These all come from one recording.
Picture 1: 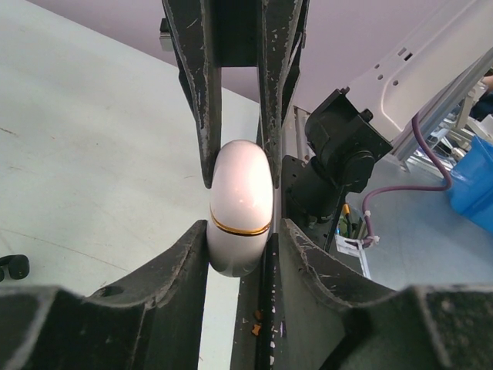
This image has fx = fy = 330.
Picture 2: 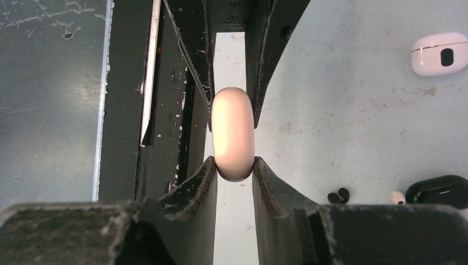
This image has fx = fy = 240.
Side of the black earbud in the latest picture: right.
